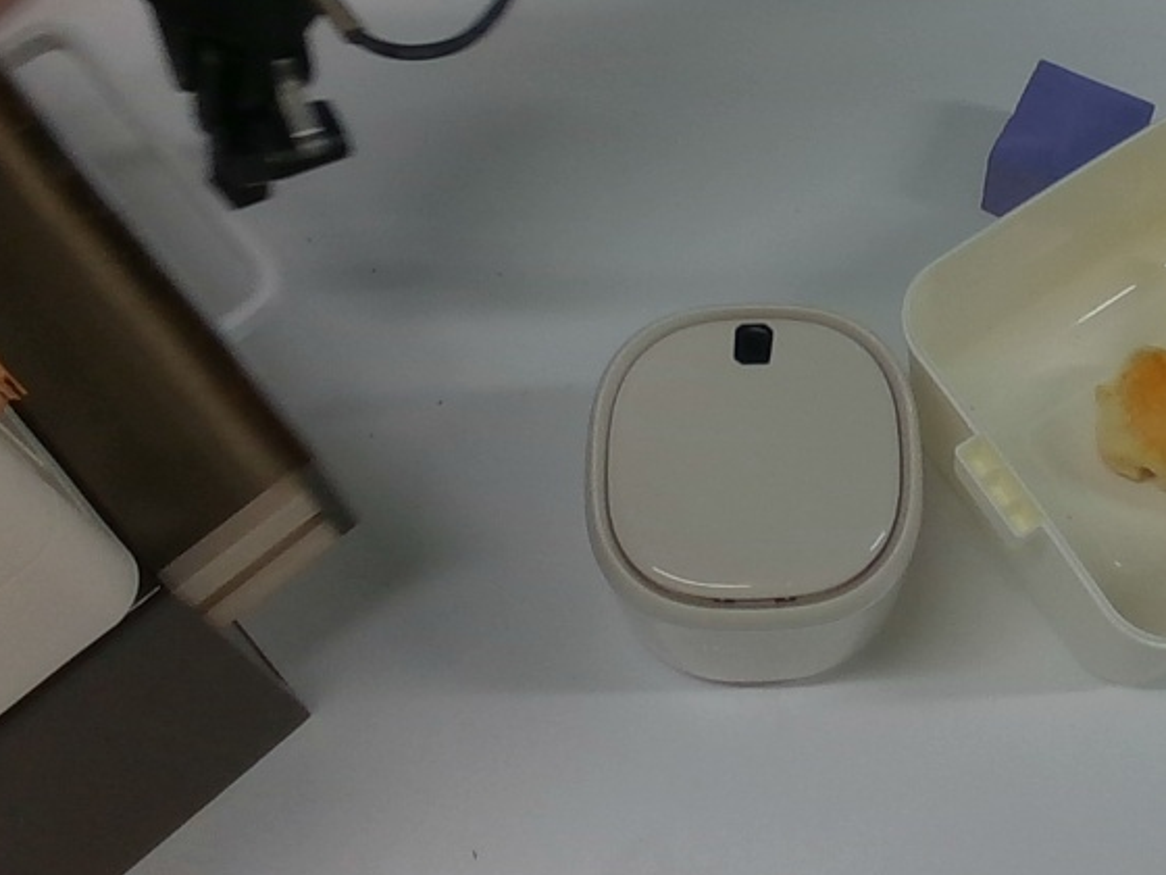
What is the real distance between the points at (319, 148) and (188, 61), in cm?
7.2
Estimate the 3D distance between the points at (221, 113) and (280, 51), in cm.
5.5
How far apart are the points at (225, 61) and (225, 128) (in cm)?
4.1
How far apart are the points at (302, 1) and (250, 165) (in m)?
0.088
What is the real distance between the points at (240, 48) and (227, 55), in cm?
1.1
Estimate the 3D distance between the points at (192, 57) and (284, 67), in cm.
5.4
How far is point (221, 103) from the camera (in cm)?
68.9
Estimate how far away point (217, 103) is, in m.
0.688
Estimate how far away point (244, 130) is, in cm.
71.9
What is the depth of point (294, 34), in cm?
65.3
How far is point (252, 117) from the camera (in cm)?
70.8
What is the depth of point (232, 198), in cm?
75.3
